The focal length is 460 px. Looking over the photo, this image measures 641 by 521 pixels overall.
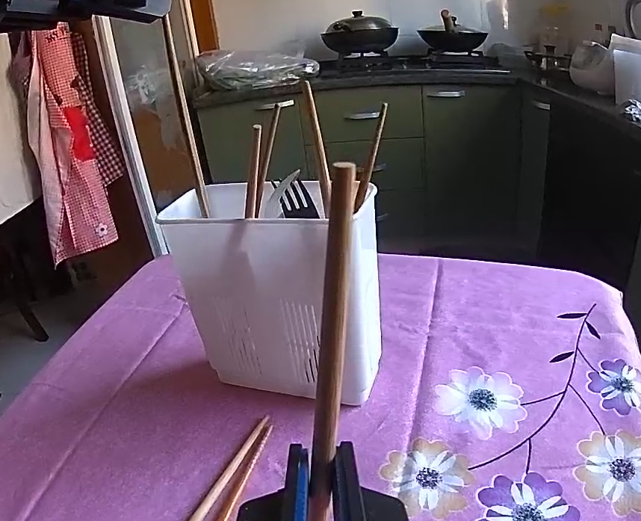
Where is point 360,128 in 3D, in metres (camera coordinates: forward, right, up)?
(1.755, 0.155, 0.520)

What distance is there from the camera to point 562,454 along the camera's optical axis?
0.270 m

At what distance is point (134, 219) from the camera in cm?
132.3

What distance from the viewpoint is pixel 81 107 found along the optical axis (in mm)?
1149

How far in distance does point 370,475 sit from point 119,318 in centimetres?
35.5

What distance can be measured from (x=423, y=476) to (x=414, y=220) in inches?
68.11

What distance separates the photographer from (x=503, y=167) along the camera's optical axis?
1.785 m

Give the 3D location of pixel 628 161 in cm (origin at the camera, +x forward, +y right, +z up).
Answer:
(94.1, 75.3, 28.5)

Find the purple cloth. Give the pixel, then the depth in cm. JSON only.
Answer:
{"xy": [93, 456], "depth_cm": 31.7}

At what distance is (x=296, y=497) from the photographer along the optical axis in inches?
3.64

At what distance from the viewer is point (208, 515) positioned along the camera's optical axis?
26.3 centimetres

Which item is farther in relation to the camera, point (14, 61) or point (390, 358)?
point (14, 61)

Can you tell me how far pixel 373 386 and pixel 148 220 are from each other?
3.742ft

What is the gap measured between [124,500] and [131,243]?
3.949 feet

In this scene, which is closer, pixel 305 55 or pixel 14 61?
pixel 14 61

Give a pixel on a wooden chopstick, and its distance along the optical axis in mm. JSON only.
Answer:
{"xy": [336, 306], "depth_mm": 113}

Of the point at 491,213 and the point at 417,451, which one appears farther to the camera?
the point at 491,213

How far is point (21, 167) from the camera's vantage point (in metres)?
1.136

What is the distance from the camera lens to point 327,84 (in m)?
1.680

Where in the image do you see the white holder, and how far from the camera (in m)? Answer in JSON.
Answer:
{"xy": [273, 306], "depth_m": 0.308}
